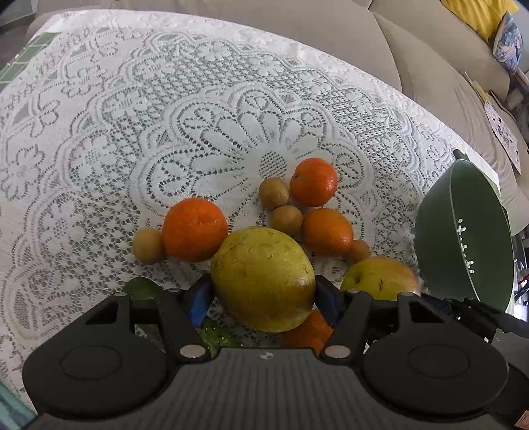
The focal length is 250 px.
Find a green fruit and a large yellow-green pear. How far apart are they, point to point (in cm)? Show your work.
Green fruit: pixel (142, 287), depth ~ 14.5 cm
Large yellow-green pear: pixel (262, 278), depth ~ 11.9 cm
Difference across the image ~ 8.2 cm
Depth difference = 14.5 - 11.9 = 2.6 cm
Distance = sqrt(difference across the image**2 + depth difference**2) = sqrt(8.2**2 + 2.6**2) = 8.6 cm
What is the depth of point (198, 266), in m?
0.186
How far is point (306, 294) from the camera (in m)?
0.123
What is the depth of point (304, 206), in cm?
21.7
